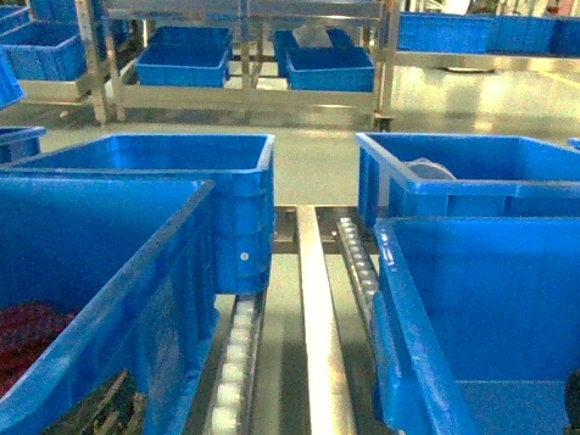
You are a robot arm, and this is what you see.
Test item: indicate whether the blue box at (x=492, y=306) is located left or right of the gripper.
right
Tell me the distance from the viewpoint to the blue box at (x=492, y=306). Answer in centimetres. Number only.
43.4
